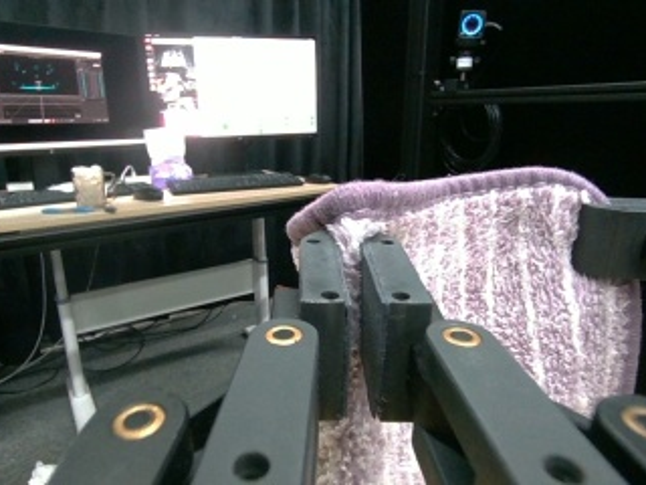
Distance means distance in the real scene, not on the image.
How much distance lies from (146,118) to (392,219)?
1520 millimetres

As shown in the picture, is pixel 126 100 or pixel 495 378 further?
pixel 126 100

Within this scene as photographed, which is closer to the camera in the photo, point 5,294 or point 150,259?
point 5,294

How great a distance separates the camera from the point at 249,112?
1583 mm

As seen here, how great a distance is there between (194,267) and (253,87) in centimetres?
89.8

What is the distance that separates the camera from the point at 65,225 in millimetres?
950

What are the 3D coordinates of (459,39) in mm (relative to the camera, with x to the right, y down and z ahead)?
(394, -589, 1287)

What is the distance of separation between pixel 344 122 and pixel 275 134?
0.870 m

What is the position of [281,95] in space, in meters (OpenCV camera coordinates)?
(-0.156, -0.546, 1.629)

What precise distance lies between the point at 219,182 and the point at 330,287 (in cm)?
137.9

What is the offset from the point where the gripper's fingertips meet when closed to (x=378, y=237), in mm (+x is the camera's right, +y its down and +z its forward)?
(9, -9, -8)

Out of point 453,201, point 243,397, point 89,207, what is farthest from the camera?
point 89,207

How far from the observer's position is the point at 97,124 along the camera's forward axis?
4.477 ft

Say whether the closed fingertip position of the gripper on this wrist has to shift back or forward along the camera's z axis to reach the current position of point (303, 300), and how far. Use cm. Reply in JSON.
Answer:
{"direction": "back", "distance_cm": 3.1}

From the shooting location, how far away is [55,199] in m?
1.159

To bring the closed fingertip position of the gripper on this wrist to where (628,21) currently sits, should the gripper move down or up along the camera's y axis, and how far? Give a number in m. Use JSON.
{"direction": "up", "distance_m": 0.500}

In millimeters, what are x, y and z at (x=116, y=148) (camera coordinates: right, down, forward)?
(-687, -311, 1419)

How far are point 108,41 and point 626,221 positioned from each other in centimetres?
155.3

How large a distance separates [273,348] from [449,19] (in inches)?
58.03

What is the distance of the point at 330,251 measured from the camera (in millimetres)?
98

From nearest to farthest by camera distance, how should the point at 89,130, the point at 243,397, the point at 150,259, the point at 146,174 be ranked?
the point at 243,397
the point at 89,130
the point at 146,174
the point at 150,259

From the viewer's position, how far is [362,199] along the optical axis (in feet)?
0.367

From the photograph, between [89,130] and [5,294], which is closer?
[89,130]

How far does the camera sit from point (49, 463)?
1.222 metres

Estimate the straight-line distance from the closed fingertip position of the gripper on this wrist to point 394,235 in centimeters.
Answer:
1.8

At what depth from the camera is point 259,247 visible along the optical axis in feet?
5.833

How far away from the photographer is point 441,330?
0.244 ft
